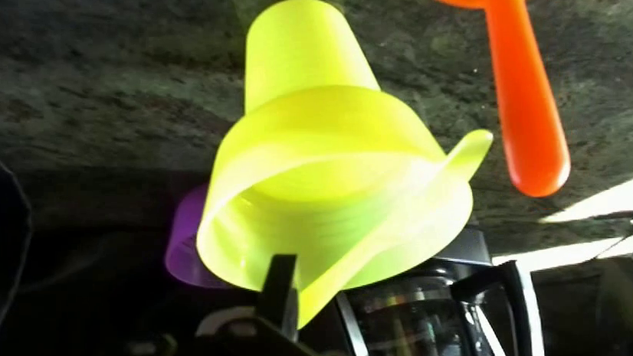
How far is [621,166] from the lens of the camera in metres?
0.523

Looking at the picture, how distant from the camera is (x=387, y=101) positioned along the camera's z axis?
232mm

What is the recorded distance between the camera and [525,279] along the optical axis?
498mm

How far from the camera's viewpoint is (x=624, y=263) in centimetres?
14.3

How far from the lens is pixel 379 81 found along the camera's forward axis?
36.5 cm

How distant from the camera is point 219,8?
29.9 centimetres

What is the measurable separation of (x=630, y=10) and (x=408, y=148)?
9.34 inches

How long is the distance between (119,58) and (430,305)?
0.361 meters

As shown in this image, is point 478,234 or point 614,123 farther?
point 478,234

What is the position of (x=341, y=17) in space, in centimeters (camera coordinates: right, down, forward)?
(1.3, -8.5, 30.4)

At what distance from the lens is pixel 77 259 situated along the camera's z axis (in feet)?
1.501

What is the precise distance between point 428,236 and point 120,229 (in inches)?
11.59

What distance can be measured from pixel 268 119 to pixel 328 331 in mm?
317

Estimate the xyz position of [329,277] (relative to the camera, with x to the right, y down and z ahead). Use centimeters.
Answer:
(0.6, 4.7, 25.9)

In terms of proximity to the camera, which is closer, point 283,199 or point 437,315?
point 283,199

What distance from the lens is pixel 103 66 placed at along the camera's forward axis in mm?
319

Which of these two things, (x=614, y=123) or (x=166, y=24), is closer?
(x=166, y=24)
